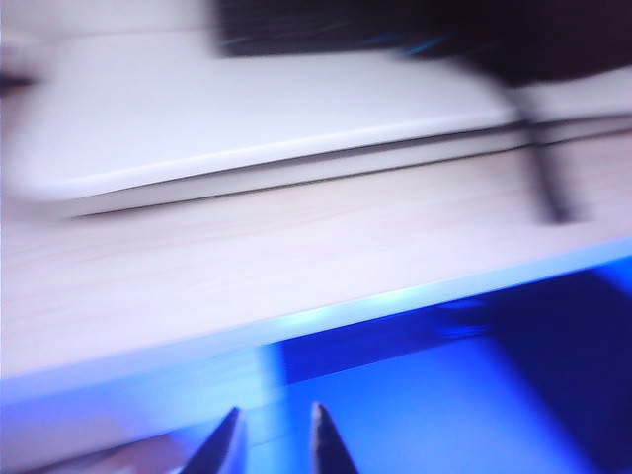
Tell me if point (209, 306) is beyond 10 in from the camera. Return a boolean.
true
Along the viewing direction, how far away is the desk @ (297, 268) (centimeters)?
From the viewpoint of this photo, the desk @ (297, 268) is 34.8 cm away.
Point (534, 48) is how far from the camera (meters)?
Point (534, 48) lies at roughly 0.506 m from the camera.
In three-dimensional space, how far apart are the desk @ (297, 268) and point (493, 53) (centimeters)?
In the real scene, the desk @ (297, 268) and point (493, 53) are separated by 37.8 cm, point to point.
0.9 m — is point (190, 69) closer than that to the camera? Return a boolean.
true
